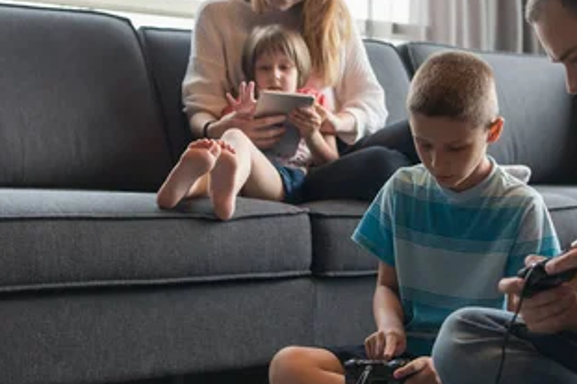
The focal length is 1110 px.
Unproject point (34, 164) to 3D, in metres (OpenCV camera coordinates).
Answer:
(-0.59, -0.07, 2.62)

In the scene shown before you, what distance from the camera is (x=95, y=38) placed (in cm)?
281

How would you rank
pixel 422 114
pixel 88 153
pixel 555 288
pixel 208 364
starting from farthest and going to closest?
pixel 88 153
pixel 208 364
pixel 422 114
pixel 555 288

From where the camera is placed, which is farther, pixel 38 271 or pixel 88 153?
pixel 88 153

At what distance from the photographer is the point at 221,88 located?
2763 mm

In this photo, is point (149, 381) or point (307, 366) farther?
point (149, 381)

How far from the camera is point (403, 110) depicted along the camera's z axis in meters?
3.21

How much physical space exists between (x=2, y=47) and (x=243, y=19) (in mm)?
606

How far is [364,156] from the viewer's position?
2524 millimetres

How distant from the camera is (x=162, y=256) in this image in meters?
2.09

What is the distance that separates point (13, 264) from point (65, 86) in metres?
0.86

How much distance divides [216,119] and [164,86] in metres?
0.28

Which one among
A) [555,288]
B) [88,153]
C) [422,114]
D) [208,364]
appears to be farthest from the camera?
[88,153]

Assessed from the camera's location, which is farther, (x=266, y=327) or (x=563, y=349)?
(x=266, y=327)

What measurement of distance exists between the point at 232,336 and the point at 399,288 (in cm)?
47

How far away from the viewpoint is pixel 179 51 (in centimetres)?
298

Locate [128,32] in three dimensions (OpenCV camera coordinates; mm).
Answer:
(-417, -418, 2915)

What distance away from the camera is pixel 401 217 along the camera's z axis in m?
1.86

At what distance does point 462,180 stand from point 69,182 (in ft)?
3.88

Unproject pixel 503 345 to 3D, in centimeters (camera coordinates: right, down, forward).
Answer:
(29, 21, 148)

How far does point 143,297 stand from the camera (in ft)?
6.93

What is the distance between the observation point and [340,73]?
2.89m

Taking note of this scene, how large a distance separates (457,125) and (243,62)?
3.70ft
